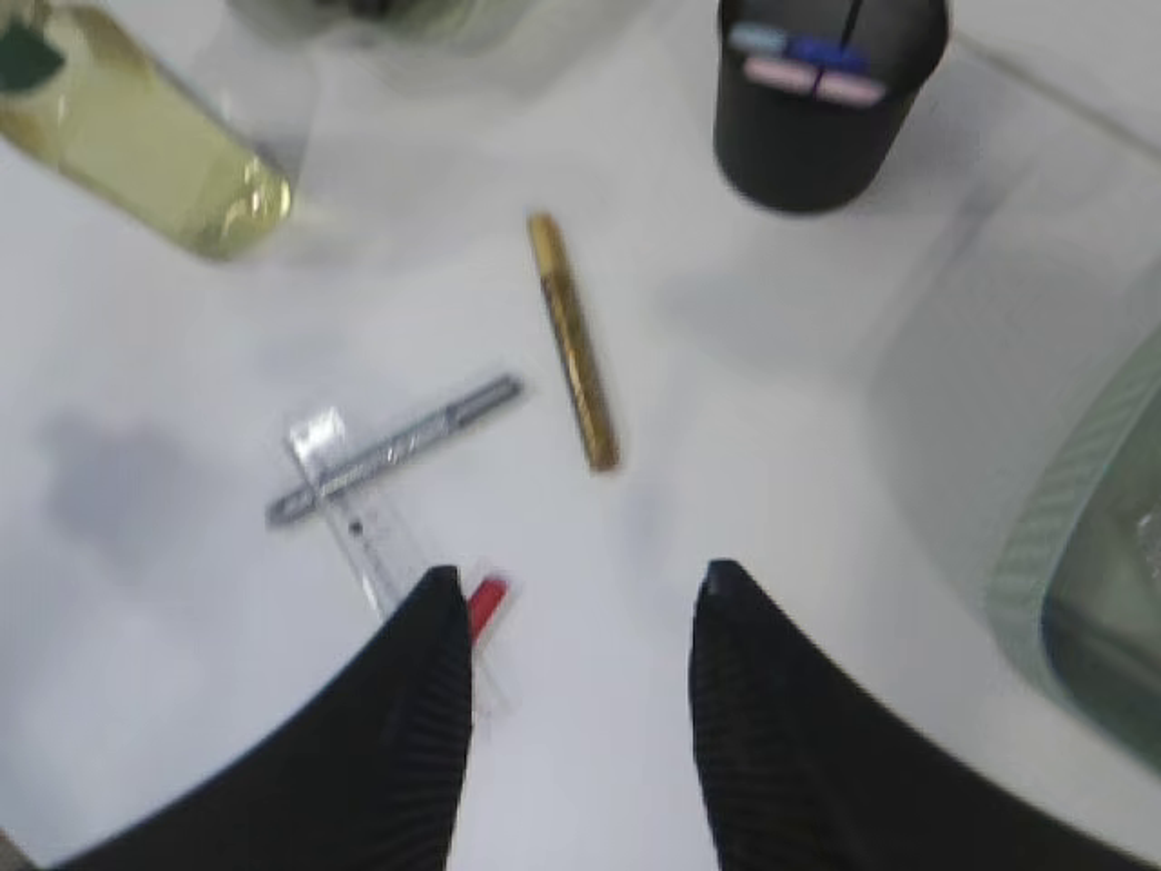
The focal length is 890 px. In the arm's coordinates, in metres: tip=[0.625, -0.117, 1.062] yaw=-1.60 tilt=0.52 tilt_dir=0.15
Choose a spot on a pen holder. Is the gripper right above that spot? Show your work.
Pen holder: at (824, 127)
Where the gripper would land: (628, 512)
Offset right in the image ≈ 0.074 m
Offset up in the image ≈ 0.142 m
Image right, in the arm's axes = (cos(yaw), sin(yaw)) = (cos(-1.60), sin(-1.60)) = (-0.029, -1.000)
Image up, in the arm's axes = (-sin(yaw), cos(yaw)) = (1.000, -0.029)
Move = offset right × image right + offset up × image up = 0.074 × (-0.029, -1.000) + 0.142 × (1.000, -0.029) = (0.140, -0.078) m
Goal = tip + move = (0.625, -0.117) + (0.140, -0.078) = (0.765, -0.195) m
Distance to move = √(0.140² + (-0.078)²) = 0.160 m
Lined up (within 0.02 m)? 0.160 ≥ 0.02, so no
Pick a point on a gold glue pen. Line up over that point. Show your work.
Gold glue pen: at (572, 342)
Where the gripper would land: (628, 512)
Offset right in the image ≈ -0.025 m
Offset up in the image ≈ 0.076 m
Image right, in the arm's axes = (cos(yaw), sin(yaw)) = (cos(-1.60), sin(-1.60)) = (-0.029, -1.000)
Image up, in the arm's axes = (-sin(yaw), cos(yaw)) = (1.000, -0.029)
Move = offset right × image right + offset up × image up = -0.025 × (-0.029, -1.000) + 0.076 × (1.000, -0.029) = (0.077, 0.023) m
Goal = tip + move = (0.625, -0.117) + (0.077, 0.023) = (0.702, -0.094) m
Distance to move = √(0.077² + 0.023²) = 0.080 m
Lined up already (within 0.02 m)? 0.080 ≥ 0.02, so no
